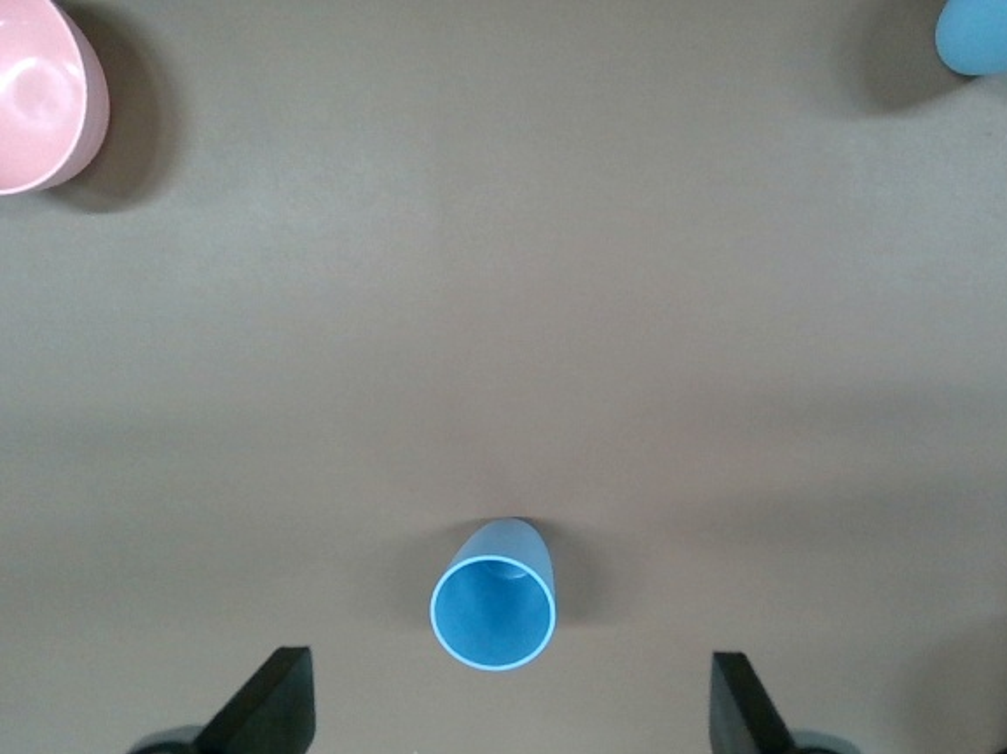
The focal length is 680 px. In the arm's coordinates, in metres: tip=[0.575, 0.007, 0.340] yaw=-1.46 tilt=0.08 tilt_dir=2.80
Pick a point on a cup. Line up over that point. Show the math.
Cup: pixel (494, 611)
Spot straight below the gripper: (559, 416)
Gap right in the picture ≈ -0.047 m
Gap up in the picture ≈ -0.134 m
Picture right, in the arm's axes = (cos(yaw), sin(yaw)) = (cos(-1.46), sin(-1.46)) = (0.111, -0.994)
Picture up, in the arm's axes = (-sin(yaw), cos(yaw)) = (0.994, 0.111)
Move = gap right * picture right + gap up * picture up = -0.047 * (0.111, -0.994) + (-0.134) * (0.994, 0.111) = (-0.138, 0.032) m
New position = tip + move = (0.575, 0.007) + (-0.138, 0.032) = (0.437, 0.039) m
Distance to move = sqrt((-0.138)^2 + 0.032^2) = 0.142 m
Lined up before the move (within 0.02 m)? 0.142 >= 0.02, so no
